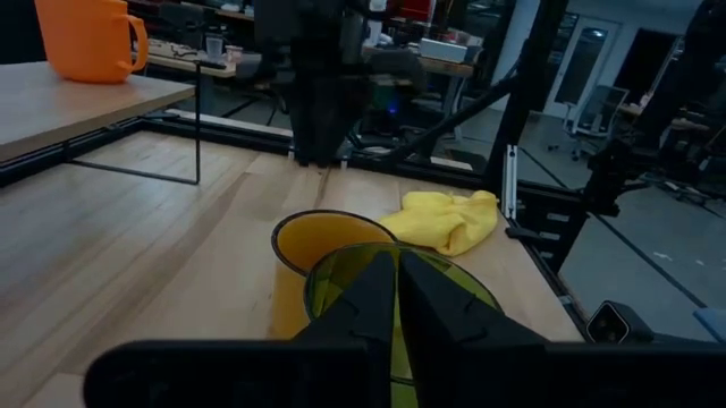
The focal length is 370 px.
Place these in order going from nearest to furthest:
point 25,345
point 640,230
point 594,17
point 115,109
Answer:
point 25,345, point 115,109, point 640,230, point 594,17

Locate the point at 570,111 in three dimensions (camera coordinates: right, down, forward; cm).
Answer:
(286.1, -134.8, 510.5)

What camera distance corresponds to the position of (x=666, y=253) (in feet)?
9.140

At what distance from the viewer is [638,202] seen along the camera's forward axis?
3.827 metres

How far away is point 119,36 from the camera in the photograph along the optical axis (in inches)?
16.71

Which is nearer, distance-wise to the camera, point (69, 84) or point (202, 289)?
point (202, 289)

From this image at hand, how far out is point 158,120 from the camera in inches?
30.18

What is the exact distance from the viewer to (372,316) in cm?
6.6

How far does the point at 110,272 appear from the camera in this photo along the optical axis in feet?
1.218

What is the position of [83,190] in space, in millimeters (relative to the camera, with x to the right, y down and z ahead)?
(-387, -23, 499)

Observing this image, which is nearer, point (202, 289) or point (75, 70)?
point (202, 289)

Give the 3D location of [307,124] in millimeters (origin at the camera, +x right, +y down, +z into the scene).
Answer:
(-54, -78, 344)

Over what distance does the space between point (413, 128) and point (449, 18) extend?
162.3 cm

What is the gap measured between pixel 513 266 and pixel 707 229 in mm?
4192

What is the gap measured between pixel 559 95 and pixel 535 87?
17.090 ft

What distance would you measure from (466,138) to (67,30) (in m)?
3.556

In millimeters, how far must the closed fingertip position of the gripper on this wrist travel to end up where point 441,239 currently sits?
414

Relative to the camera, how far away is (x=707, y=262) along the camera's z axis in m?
2.766

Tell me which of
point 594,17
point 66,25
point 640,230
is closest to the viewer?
point 66,25

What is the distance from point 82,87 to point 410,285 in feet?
1.595

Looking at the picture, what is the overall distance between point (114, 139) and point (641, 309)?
2526mm

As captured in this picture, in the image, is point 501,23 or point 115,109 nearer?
point 115,109

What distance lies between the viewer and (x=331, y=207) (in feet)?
1.927

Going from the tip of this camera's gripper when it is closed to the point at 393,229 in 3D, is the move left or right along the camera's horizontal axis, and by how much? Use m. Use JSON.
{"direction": "right", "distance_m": 0.028}

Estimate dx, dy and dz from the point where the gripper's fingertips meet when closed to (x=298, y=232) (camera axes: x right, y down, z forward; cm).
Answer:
(-7.3, 0.5, 23.8)

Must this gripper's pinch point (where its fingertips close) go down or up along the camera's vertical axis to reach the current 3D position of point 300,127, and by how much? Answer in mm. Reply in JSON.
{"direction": "up", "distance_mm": 94}

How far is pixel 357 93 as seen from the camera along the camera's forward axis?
0.321 meters
